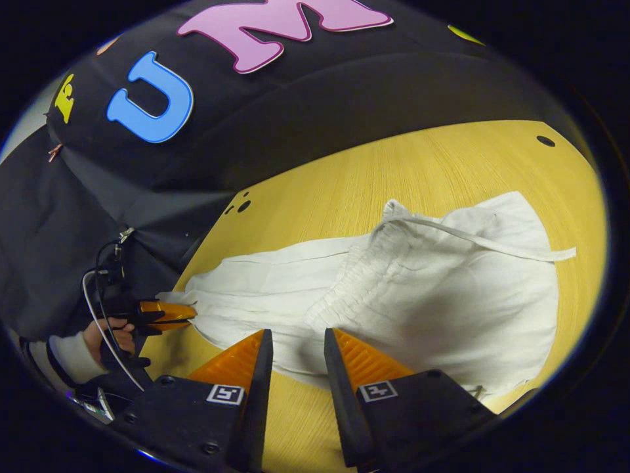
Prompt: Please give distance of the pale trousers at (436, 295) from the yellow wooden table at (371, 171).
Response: 0.291 meters.

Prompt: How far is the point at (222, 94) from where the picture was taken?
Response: 0.324 meters.

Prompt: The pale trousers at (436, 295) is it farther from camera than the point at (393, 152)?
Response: No.

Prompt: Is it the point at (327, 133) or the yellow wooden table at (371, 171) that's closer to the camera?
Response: The yellow wooden table at (371, 171).

